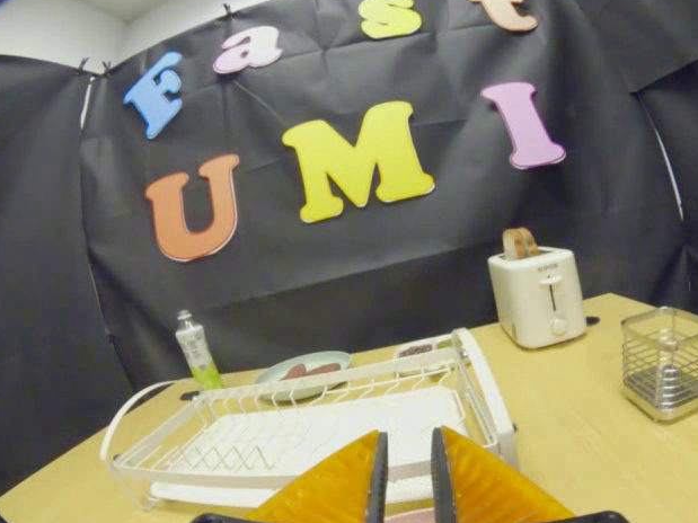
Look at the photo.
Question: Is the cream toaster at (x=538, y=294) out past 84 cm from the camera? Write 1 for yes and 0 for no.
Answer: 0

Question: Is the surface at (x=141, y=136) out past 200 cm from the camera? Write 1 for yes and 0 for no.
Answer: 0

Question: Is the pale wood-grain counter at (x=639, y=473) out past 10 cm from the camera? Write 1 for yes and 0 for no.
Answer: 1

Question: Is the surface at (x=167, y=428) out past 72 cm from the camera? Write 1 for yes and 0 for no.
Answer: 0

